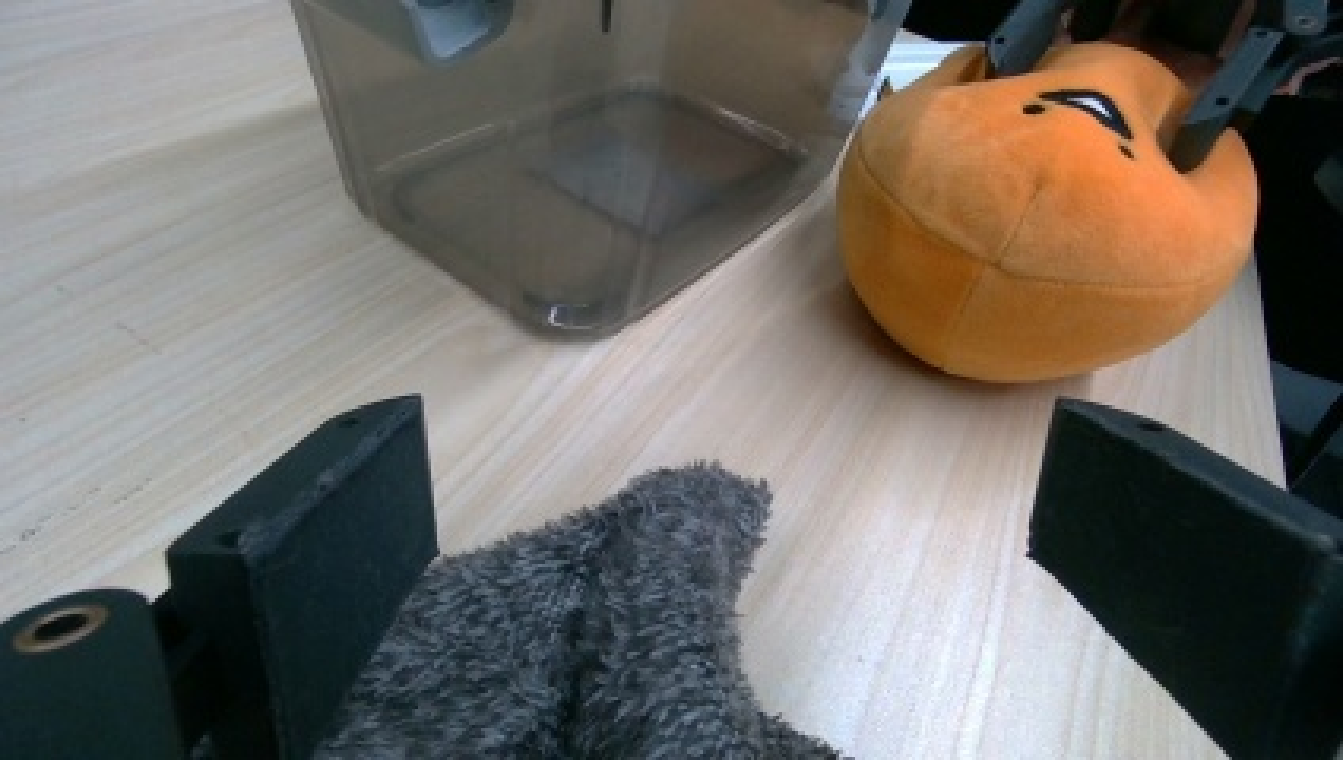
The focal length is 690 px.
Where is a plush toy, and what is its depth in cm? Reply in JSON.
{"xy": [1037, 223], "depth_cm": 18.4}
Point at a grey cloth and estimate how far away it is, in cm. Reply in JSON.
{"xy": [593, 634], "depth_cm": 13.1}
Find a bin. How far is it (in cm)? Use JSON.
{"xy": [587, 144], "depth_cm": 17.4}
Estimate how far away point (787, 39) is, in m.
0.21
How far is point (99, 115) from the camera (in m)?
0.27
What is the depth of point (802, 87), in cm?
23.9
